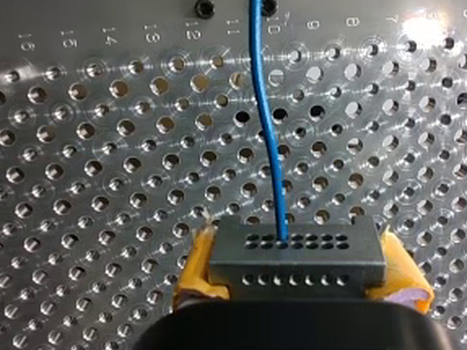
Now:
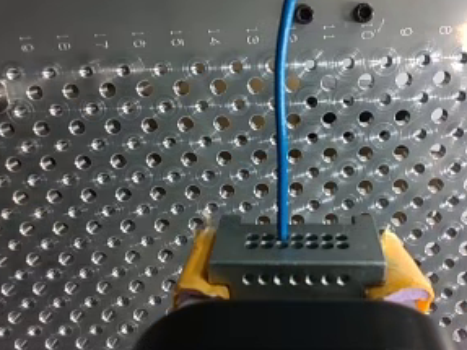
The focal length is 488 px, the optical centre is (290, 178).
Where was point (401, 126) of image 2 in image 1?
[317, 121]
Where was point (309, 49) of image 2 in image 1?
[215, 46]
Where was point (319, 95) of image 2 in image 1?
[229, 94]
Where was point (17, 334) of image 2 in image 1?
out of view
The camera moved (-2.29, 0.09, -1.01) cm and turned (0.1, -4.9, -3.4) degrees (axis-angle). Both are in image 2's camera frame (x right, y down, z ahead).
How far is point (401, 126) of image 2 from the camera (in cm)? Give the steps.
Match in image 1: (317, 121)
Lens distortion: small
With the camera's turn undone = (317, 121) rotated by (-0.1, 4.9, 3.4) degrees = (362, 124)
Shift in x = 362 - 401 = -39 px
Pixels from centre = 362 - 290 = 72 px
Depth = (focal length * move right - pixels from centre * move ahead) / shift = (488 * (-2.29) - 72 * (-1.01)) / (-39) = (-1117.52 - (-72.72)) / (-39) = -1044.8 / (-39) = 26.8 cm
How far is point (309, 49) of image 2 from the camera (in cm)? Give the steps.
Match in image 1: (215, 46)
Lens distortion: small
With the camera's turn undone = (215, 46) rotated by (-0.1, 4.9, 3.4) degrees = (265, 45)
Shift in x = 265 - 309 = -44 px
Pixels from centre = 265 - 290 = -25 px
Depth = (focal length * move right - pixels from centre * move ahead) / shift = (488 * (-2.29) - (-25) * (-1.01)) / (-44) = (-1117.52 - 25.25) / (-44) = -1142.77 / (-44) = 26.0 cm
